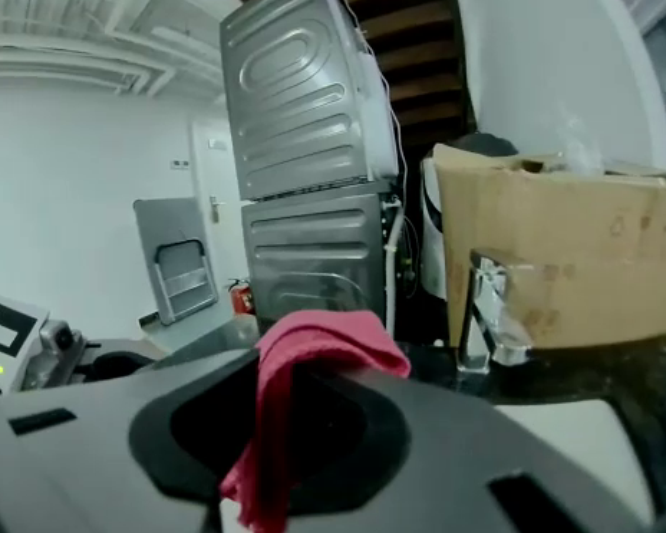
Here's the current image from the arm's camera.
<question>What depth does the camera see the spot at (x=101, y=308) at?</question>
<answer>1099 millimeters from the camera.</answer>
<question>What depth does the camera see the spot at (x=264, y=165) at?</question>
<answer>651 millimeters from the camera.</answer>
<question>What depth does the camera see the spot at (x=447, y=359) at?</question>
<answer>331 millimeters from the camera.</answer>
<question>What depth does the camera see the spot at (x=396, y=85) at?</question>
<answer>1521 millimeters from the camera.</answer>
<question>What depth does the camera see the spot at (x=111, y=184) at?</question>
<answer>1111 millimeters from the camera.</answer>
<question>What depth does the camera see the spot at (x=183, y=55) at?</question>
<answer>1009 millimeters from the camera.</answer>
